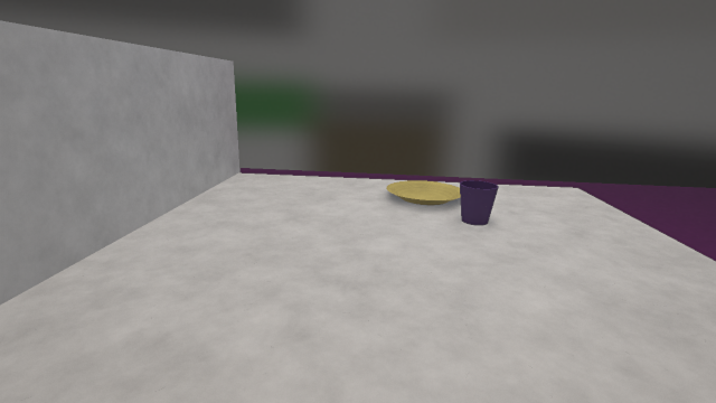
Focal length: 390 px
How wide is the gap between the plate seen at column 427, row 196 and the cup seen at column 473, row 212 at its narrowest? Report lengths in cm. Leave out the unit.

6

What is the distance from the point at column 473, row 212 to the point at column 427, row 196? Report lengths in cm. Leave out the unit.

22

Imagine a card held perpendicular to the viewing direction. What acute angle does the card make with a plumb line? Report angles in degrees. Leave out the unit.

16

